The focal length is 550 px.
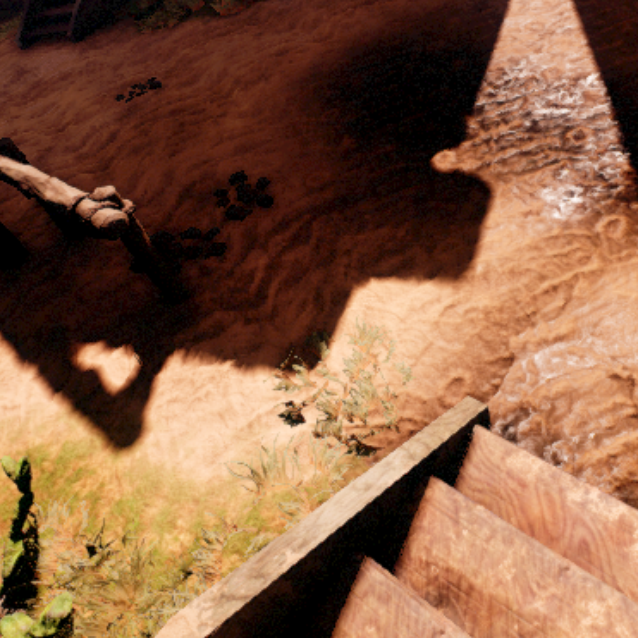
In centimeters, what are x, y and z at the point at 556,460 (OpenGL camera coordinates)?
(103, -60, -234)

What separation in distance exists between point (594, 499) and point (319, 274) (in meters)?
2.07

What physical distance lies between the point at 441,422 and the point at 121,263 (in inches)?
115

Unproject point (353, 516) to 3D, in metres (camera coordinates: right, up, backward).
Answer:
(0.12, -0.62, -1.86)

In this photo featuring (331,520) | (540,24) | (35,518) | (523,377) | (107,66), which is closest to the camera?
(331,520)

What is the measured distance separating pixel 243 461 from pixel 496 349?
1.33 metres

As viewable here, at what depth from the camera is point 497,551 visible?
1918 millimetres

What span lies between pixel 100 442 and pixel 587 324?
8.68 ft

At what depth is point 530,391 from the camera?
2568 mm

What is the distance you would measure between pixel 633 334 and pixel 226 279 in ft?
8.25

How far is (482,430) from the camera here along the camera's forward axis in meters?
2.36

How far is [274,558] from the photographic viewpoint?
171 centimetres

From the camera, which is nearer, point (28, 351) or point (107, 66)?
point (28, 351)

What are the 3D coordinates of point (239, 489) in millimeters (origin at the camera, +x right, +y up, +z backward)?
(-348, -779, -2769)

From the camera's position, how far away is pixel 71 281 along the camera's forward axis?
435 cm

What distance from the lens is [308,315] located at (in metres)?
3.35

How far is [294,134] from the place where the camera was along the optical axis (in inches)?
189

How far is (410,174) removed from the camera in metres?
3.90

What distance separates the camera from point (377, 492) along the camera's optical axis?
6.39 feet

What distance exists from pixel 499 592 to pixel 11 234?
436 cm

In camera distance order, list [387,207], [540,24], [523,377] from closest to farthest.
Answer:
[523,377], [387,207], [540,24]

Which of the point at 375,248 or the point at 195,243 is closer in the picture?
the point at 375,248

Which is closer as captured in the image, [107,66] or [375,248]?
[375,248]
